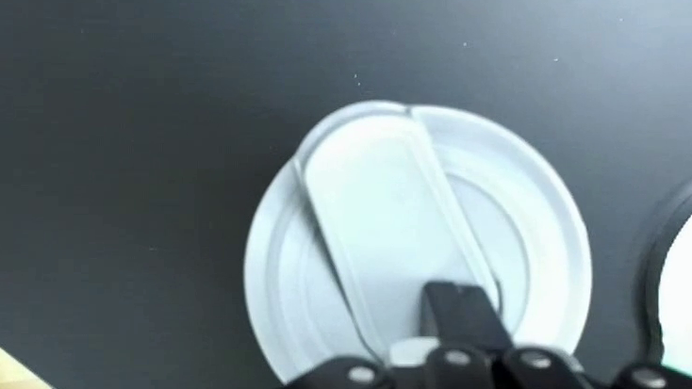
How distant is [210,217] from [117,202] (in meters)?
0.06

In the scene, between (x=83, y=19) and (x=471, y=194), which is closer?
(x=471, y=194)

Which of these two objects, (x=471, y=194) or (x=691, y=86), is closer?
(x=471, y=194)

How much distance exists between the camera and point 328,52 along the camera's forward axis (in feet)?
1.30

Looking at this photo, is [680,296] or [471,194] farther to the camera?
[680,296]

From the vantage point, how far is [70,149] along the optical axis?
407 millimetres

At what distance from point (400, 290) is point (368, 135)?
44mm

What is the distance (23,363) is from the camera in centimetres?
42.7

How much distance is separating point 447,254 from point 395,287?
16 mm

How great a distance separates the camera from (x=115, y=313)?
1.382 ft

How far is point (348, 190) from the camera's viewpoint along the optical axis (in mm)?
185

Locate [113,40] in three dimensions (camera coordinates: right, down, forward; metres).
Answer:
(-0.132, -0.086, 0.398)

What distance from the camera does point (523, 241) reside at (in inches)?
7.61

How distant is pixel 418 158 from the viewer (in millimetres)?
188

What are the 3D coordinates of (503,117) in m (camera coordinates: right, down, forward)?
(0.090, -0.043, 0.401)

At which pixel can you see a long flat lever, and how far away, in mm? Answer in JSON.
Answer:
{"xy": [383, 213], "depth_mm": 183}

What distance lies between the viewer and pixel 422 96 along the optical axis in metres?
0.40

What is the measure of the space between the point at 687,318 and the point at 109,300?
0.34m
